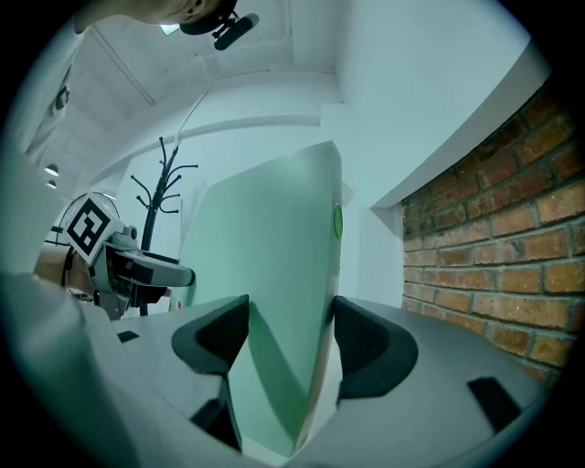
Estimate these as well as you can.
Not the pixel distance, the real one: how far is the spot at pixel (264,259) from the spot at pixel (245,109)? approximately 130.4 cm
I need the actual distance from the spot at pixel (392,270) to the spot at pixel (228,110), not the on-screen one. approximately 156.8 cm
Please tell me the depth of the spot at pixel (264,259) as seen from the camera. approximately 10.4 cm
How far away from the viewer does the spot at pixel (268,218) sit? approximately 10.9 cm
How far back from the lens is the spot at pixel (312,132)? approximately 83.4 cm
